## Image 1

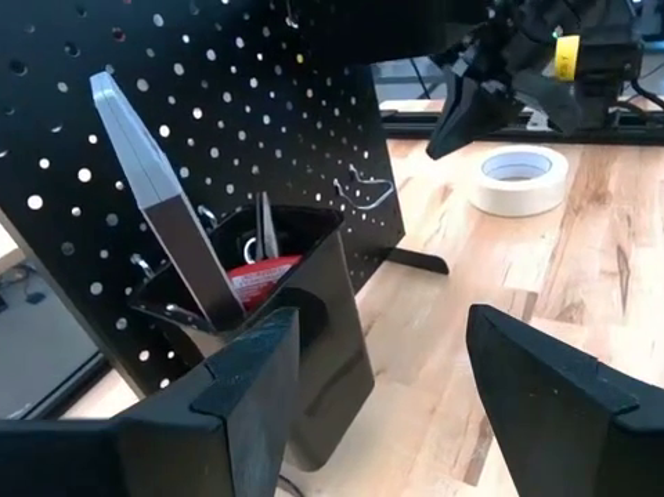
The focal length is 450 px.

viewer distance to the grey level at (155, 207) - 161 mm
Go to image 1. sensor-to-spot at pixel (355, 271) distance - 430 mm
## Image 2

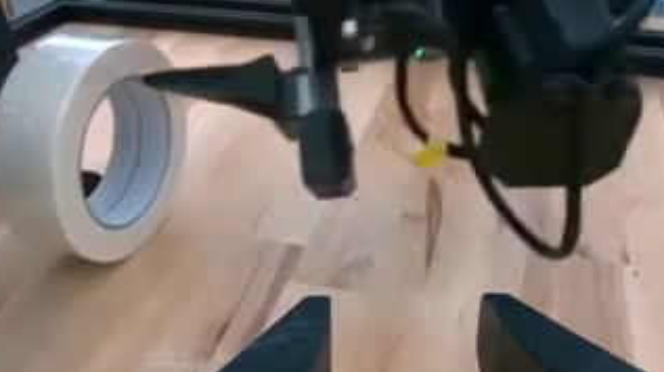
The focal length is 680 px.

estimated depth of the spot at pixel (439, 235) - 389 mm
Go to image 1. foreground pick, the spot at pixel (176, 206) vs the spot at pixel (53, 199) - the spot at pixel (176, 206)
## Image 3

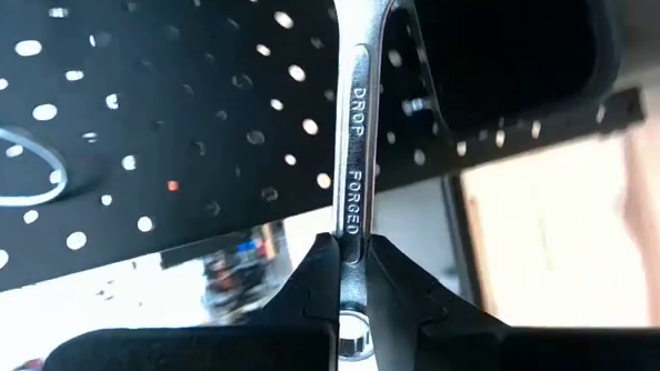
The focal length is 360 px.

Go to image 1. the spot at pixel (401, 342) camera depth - 400 mm
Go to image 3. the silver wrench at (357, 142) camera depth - 92 mm
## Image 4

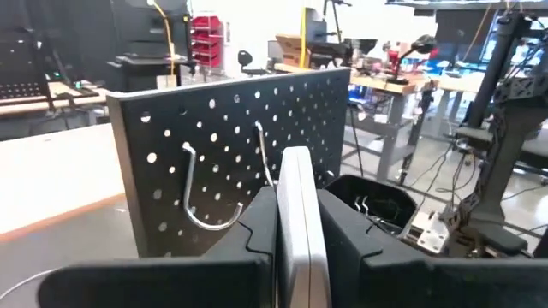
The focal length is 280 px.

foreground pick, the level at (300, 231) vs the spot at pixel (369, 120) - the level at (300, 231)
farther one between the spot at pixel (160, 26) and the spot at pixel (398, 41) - the spot at pixel (160, 26)
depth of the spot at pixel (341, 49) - 2262 mm
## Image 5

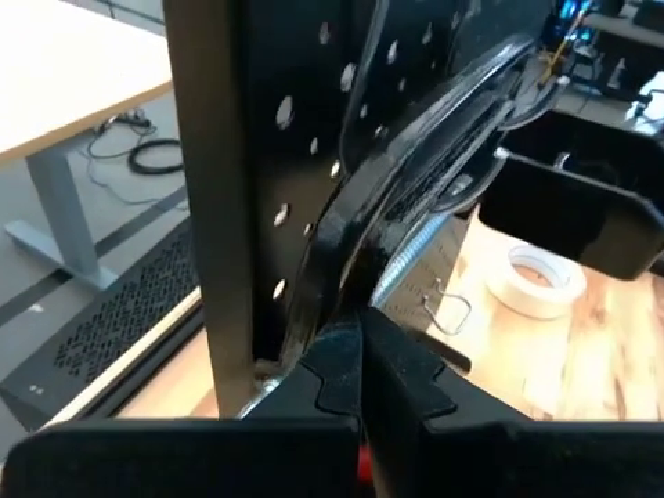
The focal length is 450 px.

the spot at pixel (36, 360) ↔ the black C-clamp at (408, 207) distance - 699 mm
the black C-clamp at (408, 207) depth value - 123 mm
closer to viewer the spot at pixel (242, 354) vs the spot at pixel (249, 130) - the spot at pixel (249, 130)
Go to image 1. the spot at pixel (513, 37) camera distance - 345 mm
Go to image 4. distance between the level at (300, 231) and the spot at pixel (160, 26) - 2975 mm
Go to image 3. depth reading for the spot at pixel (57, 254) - 129 mm
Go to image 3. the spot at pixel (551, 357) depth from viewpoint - 35 mm
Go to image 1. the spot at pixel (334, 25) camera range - 308 mm
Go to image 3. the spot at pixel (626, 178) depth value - 260 mm
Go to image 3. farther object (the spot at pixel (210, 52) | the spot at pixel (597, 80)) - the spot at pixel (210, 52)
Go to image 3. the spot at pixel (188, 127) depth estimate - 145 mm
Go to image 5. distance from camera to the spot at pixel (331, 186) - 125 mm
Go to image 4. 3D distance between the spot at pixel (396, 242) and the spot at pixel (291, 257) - 25 mm
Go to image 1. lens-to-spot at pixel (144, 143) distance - 151 mm
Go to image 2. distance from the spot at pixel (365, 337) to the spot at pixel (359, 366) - 19 mm
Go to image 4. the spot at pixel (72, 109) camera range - 2120 mm
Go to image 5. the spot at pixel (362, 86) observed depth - 116 mm
